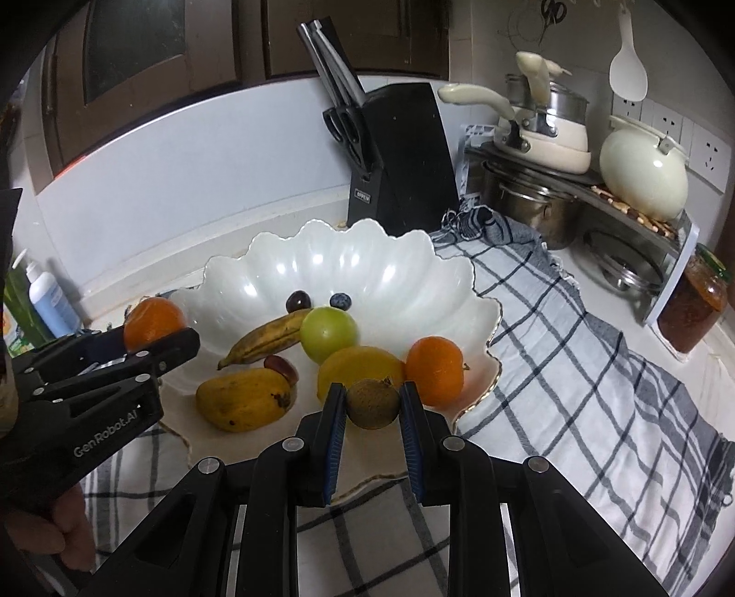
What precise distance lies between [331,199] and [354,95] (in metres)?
0.196

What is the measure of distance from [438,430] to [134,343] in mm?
161

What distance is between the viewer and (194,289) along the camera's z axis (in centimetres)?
24.5

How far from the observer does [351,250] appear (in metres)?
0.307

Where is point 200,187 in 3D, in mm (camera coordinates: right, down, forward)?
(-246, -185, 324)

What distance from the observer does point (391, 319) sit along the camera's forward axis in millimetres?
282

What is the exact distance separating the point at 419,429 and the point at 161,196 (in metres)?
0.435

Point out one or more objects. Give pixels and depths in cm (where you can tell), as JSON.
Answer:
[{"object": "lemon", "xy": [361, 368], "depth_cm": 17.9}, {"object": "jar", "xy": [694, 308]}, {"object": "green apple", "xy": [330, 333], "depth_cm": 21.8}, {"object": "banana", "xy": [267, 338], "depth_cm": 23.2}, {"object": "small tangerine", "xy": [434, 365], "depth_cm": 17.6}, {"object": "checked cloth", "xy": [597, 391], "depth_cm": 20.7}]

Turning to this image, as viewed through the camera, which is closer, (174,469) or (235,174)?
(174,469)

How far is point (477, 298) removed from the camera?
223 mm

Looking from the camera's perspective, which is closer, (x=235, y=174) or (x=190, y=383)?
(x=190, y=383)

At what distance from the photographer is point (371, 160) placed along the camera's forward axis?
0.325 meters

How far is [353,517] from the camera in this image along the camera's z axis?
15.7 centimetres

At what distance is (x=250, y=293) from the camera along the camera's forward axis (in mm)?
290

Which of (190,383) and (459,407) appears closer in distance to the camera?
(459,407)

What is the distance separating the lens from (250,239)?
0.401 m

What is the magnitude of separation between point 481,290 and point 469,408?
203 mm

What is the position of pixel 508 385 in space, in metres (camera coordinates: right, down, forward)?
(0.122, 0.063, 0.228)
